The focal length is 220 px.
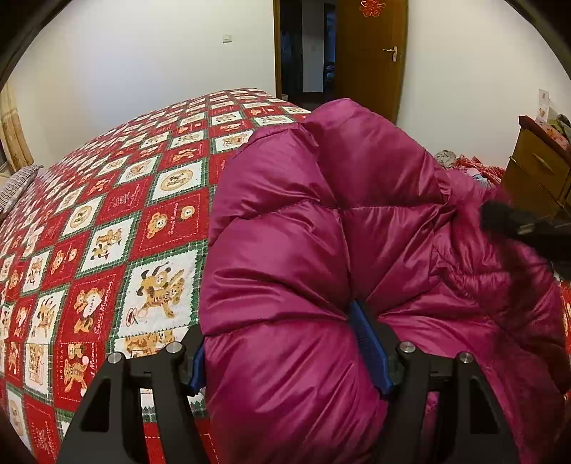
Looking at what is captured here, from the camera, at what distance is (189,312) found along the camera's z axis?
0.481 ft

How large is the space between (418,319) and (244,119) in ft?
1.718

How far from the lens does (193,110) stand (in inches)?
23.55

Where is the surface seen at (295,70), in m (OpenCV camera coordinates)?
(0.105, -2.807, 2.751)

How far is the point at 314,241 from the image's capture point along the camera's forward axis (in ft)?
0.327

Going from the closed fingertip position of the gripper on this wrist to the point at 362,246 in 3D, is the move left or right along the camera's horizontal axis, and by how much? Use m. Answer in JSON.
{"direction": "right", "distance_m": 0.038}

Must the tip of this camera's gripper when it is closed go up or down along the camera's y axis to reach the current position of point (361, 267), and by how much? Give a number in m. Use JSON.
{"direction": "up", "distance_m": 0.023}

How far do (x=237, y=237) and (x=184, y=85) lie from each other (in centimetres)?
198.0

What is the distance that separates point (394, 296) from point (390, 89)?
6.942 ft

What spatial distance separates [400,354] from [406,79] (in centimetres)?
216.2

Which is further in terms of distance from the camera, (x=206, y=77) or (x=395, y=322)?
(x=206, y=77)

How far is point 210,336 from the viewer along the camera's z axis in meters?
0.080

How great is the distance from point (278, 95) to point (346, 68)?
84.1cm

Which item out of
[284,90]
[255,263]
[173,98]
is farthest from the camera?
[284,90]

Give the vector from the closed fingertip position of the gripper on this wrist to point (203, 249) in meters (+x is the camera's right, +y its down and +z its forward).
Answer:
(-0.075, -0.031, 0.056)

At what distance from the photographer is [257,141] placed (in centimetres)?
12.8

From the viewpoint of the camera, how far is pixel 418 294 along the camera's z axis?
0.352 ft

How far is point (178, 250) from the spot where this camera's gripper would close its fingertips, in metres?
0.121

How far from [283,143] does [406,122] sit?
2.065m

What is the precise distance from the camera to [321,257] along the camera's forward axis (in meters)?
0.099

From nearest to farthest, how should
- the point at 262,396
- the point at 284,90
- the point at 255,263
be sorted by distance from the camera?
the point at 262,396, the point at 255,263, the point at 284,90

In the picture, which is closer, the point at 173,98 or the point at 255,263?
the point at 255,263

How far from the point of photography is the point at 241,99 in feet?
2.115

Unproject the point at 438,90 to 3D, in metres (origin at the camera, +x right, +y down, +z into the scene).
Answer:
(1.144, -1.184, 1.079)

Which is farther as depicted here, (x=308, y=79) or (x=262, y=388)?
(x=308, y=79)

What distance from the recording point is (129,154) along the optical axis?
389mm

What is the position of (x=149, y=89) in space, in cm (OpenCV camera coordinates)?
(-113.6, -126.7, 118.7)
